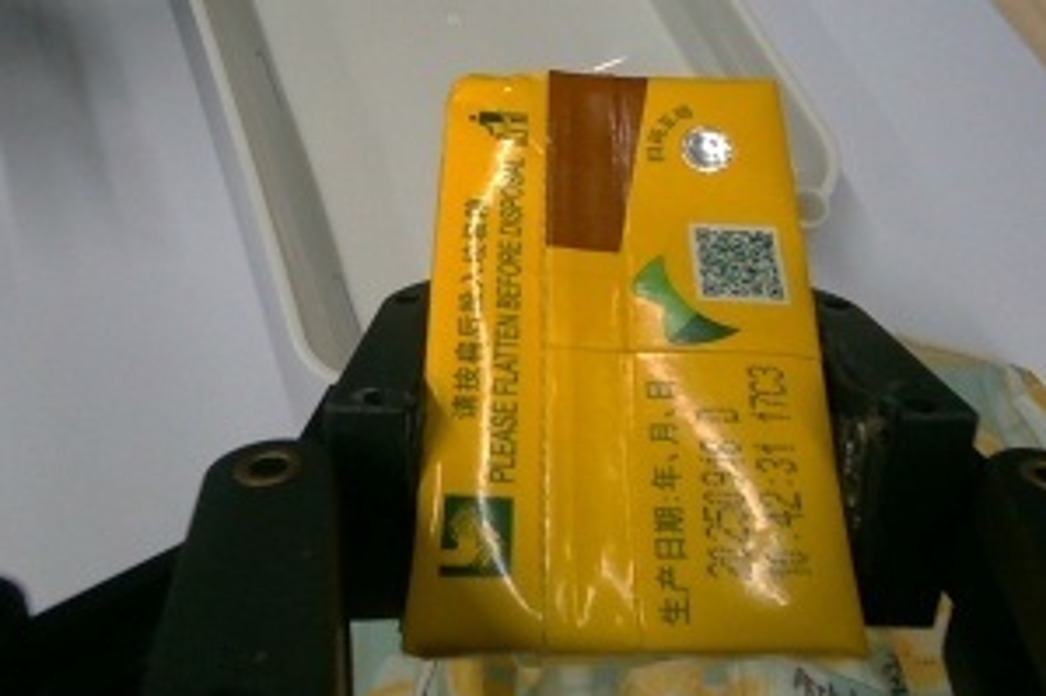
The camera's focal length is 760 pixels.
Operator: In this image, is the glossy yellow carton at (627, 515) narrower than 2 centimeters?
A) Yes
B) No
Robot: B
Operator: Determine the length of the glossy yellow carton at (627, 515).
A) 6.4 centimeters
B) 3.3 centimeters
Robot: A
